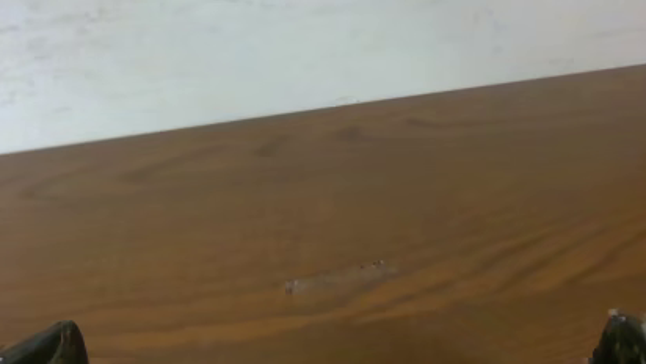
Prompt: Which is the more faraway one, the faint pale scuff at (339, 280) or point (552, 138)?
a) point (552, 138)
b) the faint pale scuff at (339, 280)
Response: a

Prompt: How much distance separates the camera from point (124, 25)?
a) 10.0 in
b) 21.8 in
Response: b

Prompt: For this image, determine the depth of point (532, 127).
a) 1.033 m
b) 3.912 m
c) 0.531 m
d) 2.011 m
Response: c

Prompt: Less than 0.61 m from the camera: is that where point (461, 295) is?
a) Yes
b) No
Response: a

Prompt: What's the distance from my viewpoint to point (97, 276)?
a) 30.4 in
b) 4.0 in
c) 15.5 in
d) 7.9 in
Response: c

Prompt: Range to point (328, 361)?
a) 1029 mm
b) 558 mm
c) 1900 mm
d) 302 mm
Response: d

